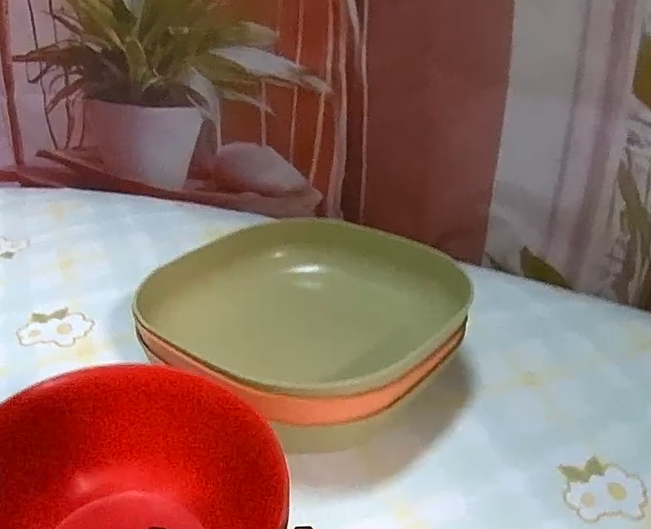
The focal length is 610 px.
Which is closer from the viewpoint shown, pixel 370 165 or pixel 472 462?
pixel 472 462

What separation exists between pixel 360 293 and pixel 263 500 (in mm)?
187

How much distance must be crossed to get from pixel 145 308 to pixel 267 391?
0.100 metres

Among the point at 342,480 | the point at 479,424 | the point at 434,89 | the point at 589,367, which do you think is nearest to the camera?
the point at 342,480

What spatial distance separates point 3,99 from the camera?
63.0 cm

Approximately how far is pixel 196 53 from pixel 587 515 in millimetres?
468

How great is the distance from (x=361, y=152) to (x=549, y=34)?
0.626 ft

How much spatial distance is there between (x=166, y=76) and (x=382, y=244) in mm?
307

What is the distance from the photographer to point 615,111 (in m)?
0.411

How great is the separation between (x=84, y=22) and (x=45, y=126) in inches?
5.62

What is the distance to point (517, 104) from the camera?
443mm

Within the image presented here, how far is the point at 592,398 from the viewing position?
30.7 centimetres

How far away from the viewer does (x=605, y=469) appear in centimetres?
26.1

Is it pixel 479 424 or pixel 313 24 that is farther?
pixel 313 24

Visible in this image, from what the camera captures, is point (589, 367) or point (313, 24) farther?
point (313, 24)

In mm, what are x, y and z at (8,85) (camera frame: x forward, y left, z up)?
(615, 348, 224)

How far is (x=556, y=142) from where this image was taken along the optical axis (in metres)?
0.444

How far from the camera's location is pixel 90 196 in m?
0.523

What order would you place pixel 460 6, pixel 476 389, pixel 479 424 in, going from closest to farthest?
pixel 479 424
pixel 476 389
pixel 460 6

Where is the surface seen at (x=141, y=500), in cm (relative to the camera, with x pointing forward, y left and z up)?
(19.2, 6.3, -8.0)

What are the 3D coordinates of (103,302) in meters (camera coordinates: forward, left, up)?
(0.364, 0.138, -0.021)

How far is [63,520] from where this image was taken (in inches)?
7.15

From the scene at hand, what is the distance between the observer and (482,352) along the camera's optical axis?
0.337 metres
